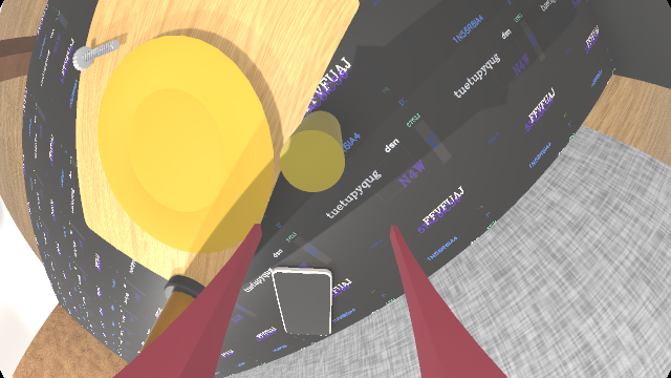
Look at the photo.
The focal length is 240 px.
> camera to the bolt at (108,48) distance pls
Answer in centimeters. No need to be exact.
13 centimeters
> In this picture, how far from the camera is the point at (244,61) (centimeters)? No need to be exact.
17 centimeters
> So how far away from us is the point at (246,192) in this picture (centimeters)? No need to be exact.
21 centimeters
> What depth would a depth sensor at the camera report for the phone at (304,299) (centimeters)? No need to be exact.
28 centimeters
> Depth to the cylinder at (314,153), please. Answer in centimeters. No need to be exact.
12 centimeters
> Taking depth into account, what's the distance between the plate at (186,145) and the bolt at (108,48) (centimeters)? No need to be exact.
15 centimeters
> From this vantage point, how far off is the plate at (186,145) (centimeters)? No need to be exact.
20 centimeters
